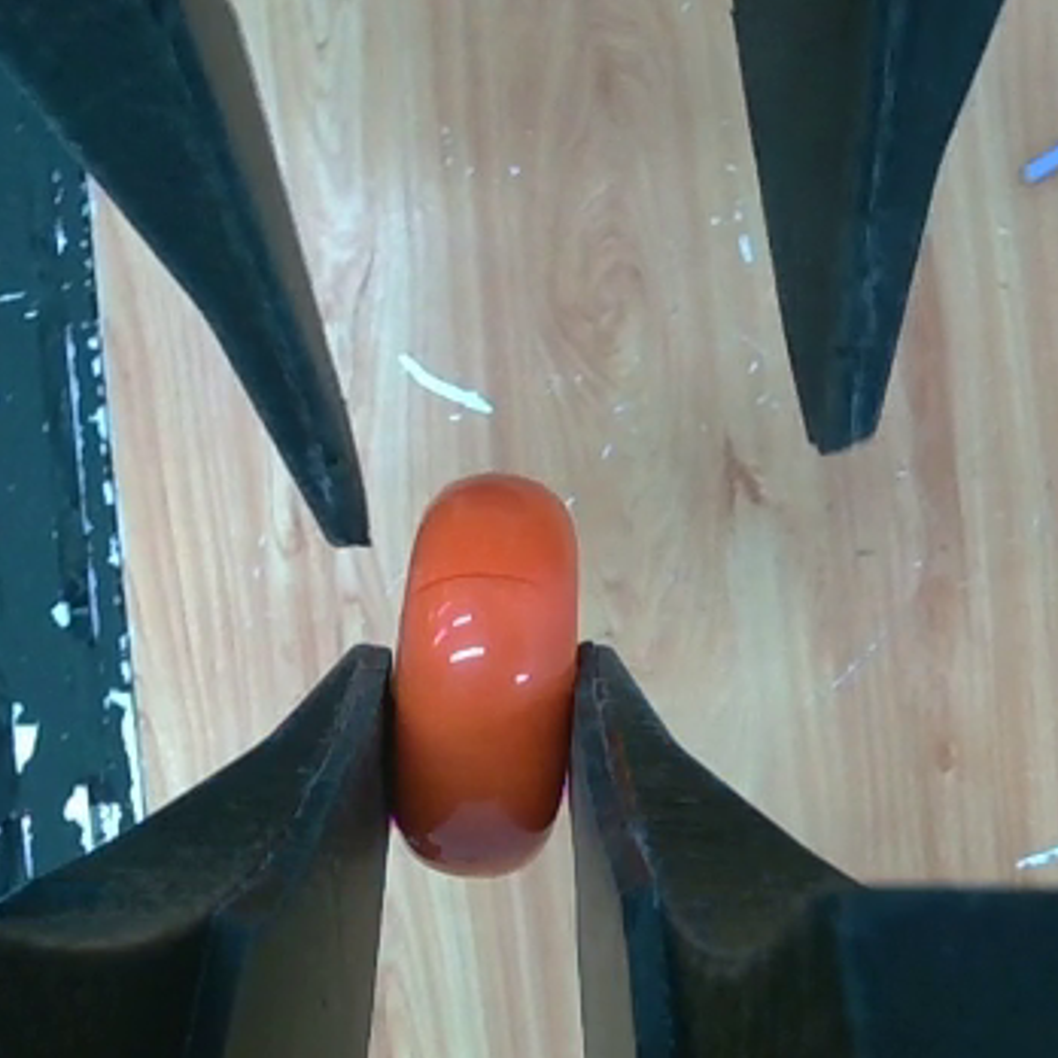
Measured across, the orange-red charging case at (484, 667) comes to 19 mm.
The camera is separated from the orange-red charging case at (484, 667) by 124 mm.
